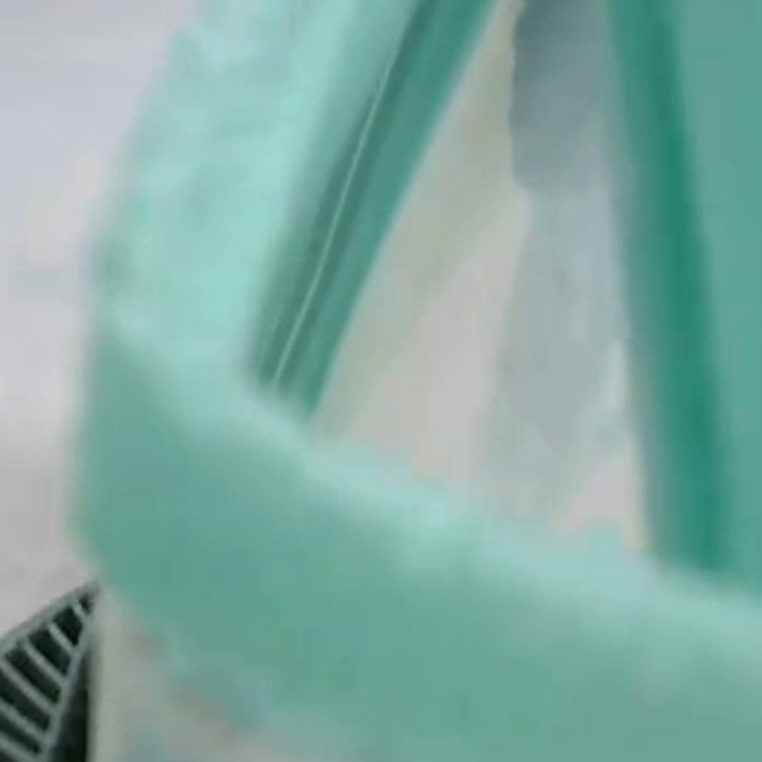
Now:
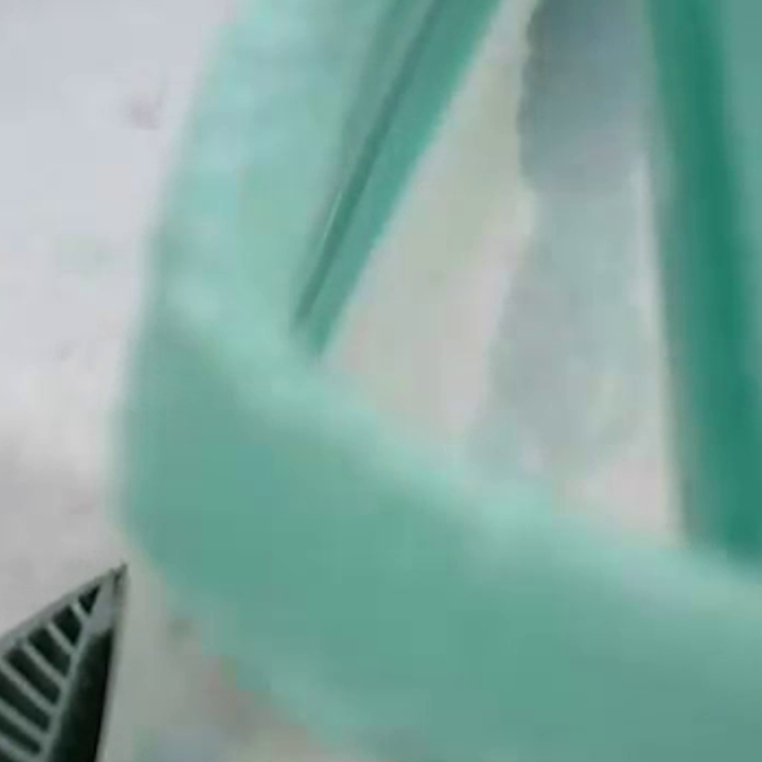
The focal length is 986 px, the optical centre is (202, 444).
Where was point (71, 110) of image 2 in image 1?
[128, 124]
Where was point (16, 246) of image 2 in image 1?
[69, 256]
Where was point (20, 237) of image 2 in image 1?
[73, 248]
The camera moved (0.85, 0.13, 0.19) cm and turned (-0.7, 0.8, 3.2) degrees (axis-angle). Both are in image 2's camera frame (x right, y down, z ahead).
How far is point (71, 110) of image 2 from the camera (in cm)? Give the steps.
Match in image 1: (128, 124)
Lens distortion: small
Corrected for the turn = (128, 124) rotated by (0.7, -0.8, -3.2) degrees = (96, 115)
Parallax in x = 96 - 71 = 25 px
Pixels from centre = 96 - 202 = -106 px
Depth = (focal length × move right - pixels from centre × move ahead) / parallax = (986 × 0.85 - (-106) × 0.19) / 25 = (838.1 - (-20.14)) / 25 = 858.24 / 25 = 34.3 cm
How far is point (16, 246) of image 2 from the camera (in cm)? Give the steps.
Match in image 1: (69, 256)
Lens distortion: small
Corrected for the turn = (69, 256) rotated by (0.7, -0.8, -3.2) degrees = (44, 251)
Parallax in x = 44 - 16 = 28 px
Pixels from centre = 44 - 202 = -158 px
Depth = (focal length × move right - pixels from centre × move ahead) / parallax = (986 × 0.85 - (-158) × 0.19) / 28 = (838.1 - (-30.02)) / 28 = 868.12 / 28 = 31.0 cm
